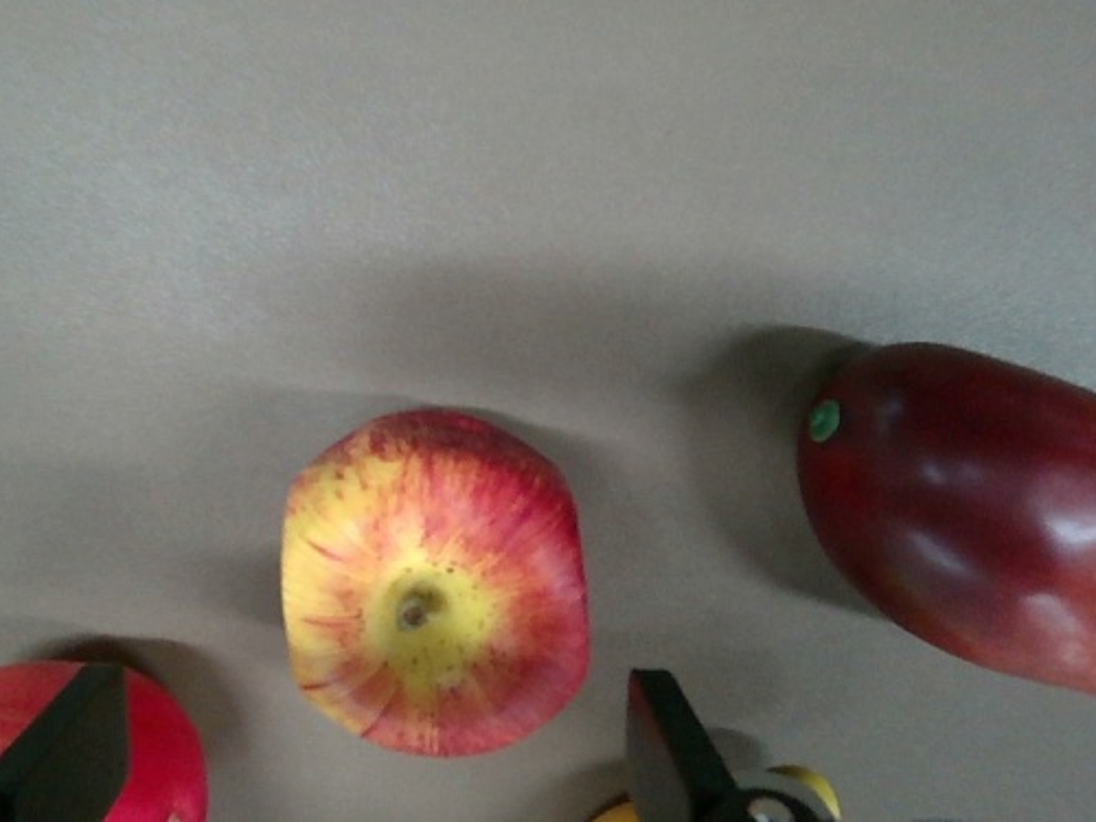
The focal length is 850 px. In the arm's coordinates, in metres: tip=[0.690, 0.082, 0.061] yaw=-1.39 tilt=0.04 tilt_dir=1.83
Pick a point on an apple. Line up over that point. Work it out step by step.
Apple: pixel (437, 581)
Spot straight below the gripper: (378, 710)
Offset right in the image ≈ 0.012 m
Offset up in the image ≈ 0.025 m
Image right, in the arm's axes = (cos(yaw), sin(yaw)) = (cos(-1.39), sin(-1.39)) = (0.180, -0.984)
Image up, in the arm's axes = (-sin(yaw), cos(yaw)) = (0.984, 0.180)
Move = offset right * image right + offset up * image up = 0.012 * (0.180, -0.984) + 0.025 * (0.984, 0.180) = (0.027, -0.007) m
New position = tip + move = (0.690, 0.082) + (0.027, -0.007) = (0.717, 0.075) m
Length of the move = sqrt(0.027^2 + (-0.007)^2) = 0.028 m
Lined up before the move (within 0.02 m)? 0.028 >= 0.02, so no
